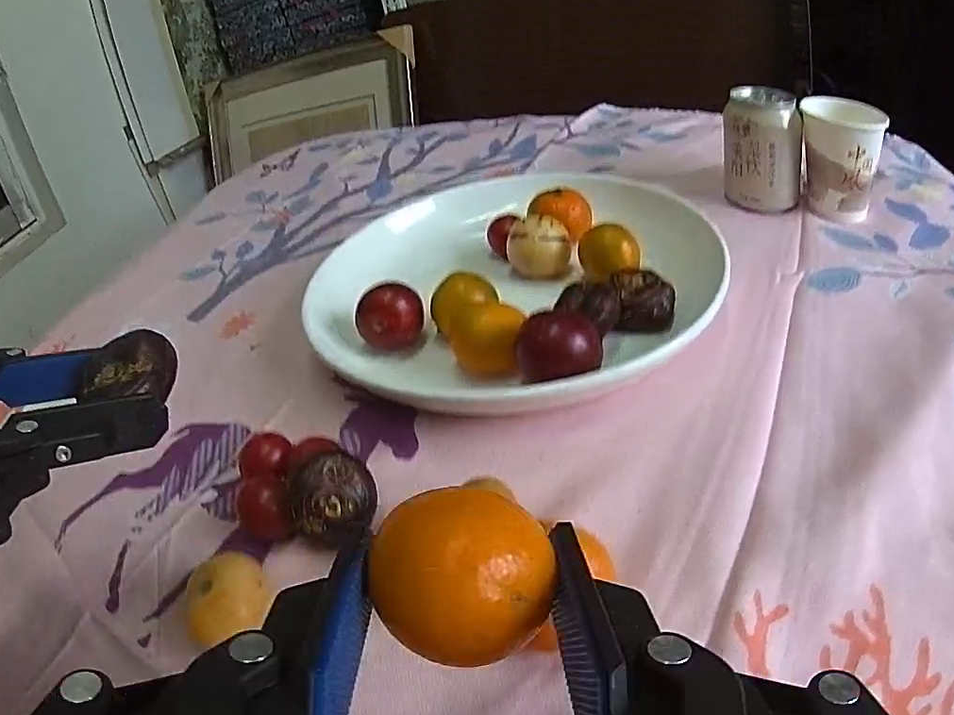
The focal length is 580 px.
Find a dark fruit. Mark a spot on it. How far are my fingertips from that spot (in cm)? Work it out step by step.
Where the fingertips would meet: pixel (467, 553), depth ~ 12.9 cm
Dark fruit: pixel (555, 343), depth ~ 25.5 cm
Ahead = object depth - fingertip depth = 25.5 - 12.9 = 12.6 cm
Right of the fingertips ~ 4.0 cm
Down from the fingertips ~ -5.9 cm
Total distance = sqrt(ahead**2 + right**2 + down**2) = sqrt(12.6**2 + 4.0**2 + (-5.9)**2) = 14.5 cm
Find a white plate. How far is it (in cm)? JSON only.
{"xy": [435, 237], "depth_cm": 42.3}
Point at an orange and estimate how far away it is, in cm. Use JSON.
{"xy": [460, 560], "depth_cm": 9.8}
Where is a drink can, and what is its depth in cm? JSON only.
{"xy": [760, 126], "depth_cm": 35.3}
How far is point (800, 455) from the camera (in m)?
0.229
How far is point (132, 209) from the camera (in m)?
1.327
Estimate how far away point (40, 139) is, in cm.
103.4
